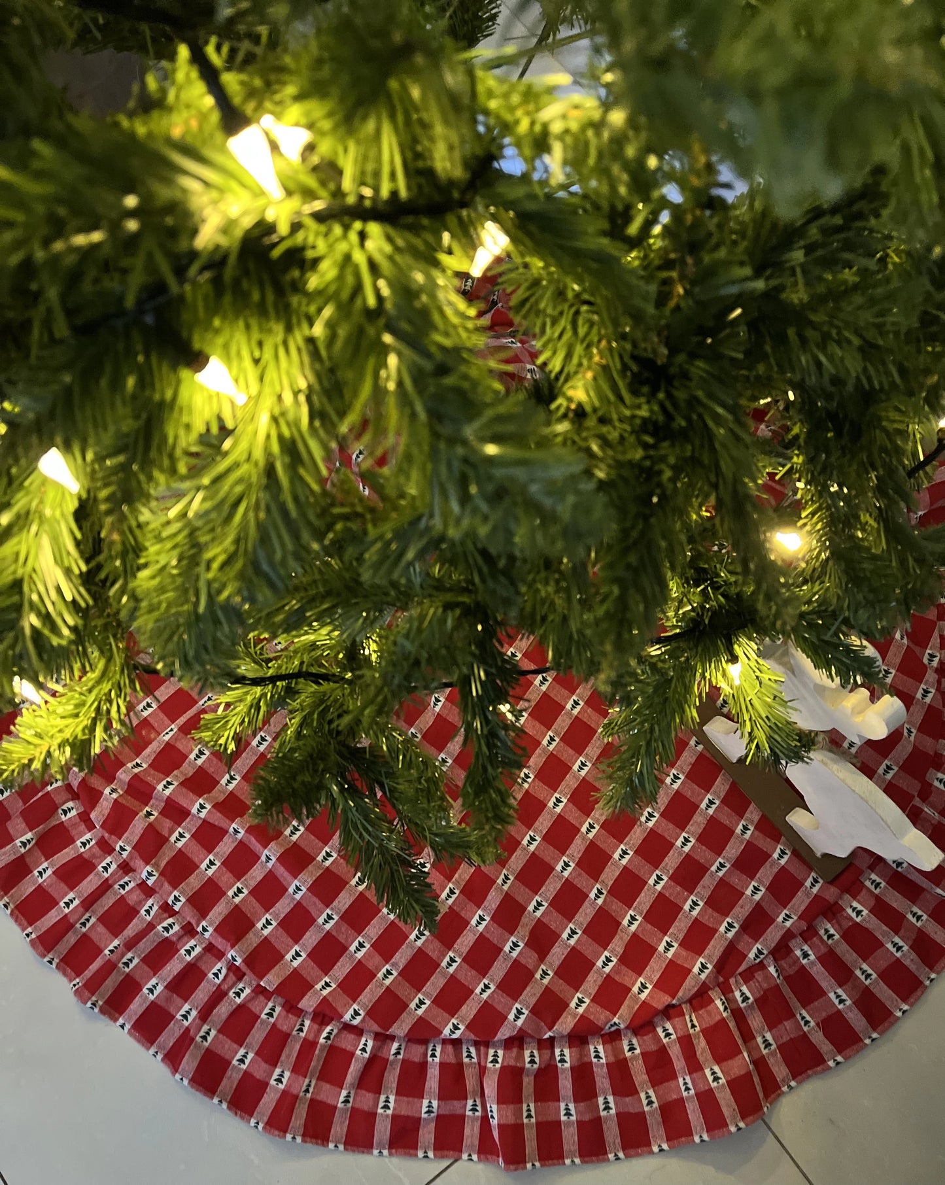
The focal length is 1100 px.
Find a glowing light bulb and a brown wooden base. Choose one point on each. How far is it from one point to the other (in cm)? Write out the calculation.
Glowing light bulb: at (256, 157), depth ≈ 30.5 cm
Brown wooden base: at (770, 796), depth ≈ 91.7 cm
Difference in the image plane ≈ 42.2 cm
Depth difference = 91.7 − 30.5 = 61.2 cm
Total distance = √(difference in the image plane² + depth difference²) = √(42.2² + 61.2²) = 74.3 cm
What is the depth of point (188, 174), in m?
0.296
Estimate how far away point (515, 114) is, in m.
0.329
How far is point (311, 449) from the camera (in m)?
0.330
